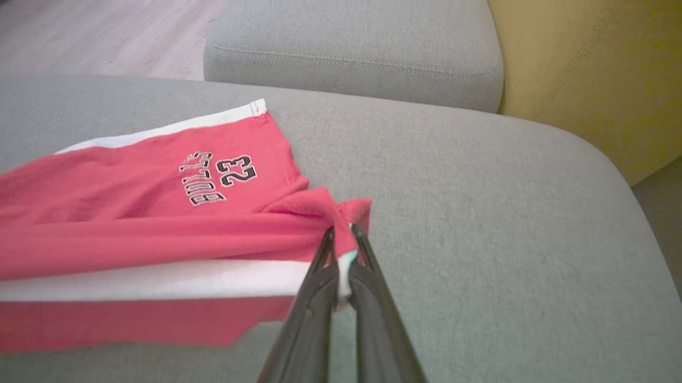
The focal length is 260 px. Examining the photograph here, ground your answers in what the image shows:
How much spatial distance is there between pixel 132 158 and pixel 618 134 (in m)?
0.671

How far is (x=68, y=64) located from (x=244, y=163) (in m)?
1.369

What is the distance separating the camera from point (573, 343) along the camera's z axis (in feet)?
0.647

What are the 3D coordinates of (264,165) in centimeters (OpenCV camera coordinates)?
(-7.4, -4.6, 25.2)

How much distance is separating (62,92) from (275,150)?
0.323 metres

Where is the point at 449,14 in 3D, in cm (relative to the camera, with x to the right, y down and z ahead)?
(20.8, -38.1, 49.2)

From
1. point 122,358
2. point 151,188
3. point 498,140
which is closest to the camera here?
point 122,358

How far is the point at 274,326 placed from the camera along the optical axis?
19.2 centimetres

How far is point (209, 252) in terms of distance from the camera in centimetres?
12.5

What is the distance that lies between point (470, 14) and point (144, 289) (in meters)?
0.666

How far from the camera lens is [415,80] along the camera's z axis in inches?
17.92

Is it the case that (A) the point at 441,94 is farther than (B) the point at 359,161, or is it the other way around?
(A) the point at 441,94

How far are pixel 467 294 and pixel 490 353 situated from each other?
43 millimetres

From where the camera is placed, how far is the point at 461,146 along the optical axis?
298 millimetres

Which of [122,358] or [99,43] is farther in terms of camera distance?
[99,43]

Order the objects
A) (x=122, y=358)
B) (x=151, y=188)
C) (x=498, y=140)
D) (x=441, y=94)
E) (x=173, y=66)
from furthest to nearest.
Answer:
1. (x=173, y=66)
2. (x=441, y=94)
3. (x=498, y=140)
4. (x=151, y=188)
5. (x=122, y=358)

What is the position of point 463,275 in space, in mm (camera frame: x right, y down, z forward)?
(102, 52, 218)

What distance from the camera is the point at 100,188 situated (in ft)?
0.720

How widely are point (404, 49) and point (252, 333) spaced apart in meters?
0.489

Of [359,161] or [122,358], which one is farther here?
[359,161]

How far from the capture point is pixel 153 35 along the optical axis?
3.560ft

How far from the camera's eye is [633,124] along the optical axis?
0.382 metres

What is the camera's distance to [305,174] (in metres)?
0.260
